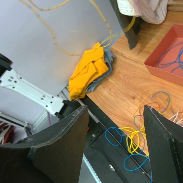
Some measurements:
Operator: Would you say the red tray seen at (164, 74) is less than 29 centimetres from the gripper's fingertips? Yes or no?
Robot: No
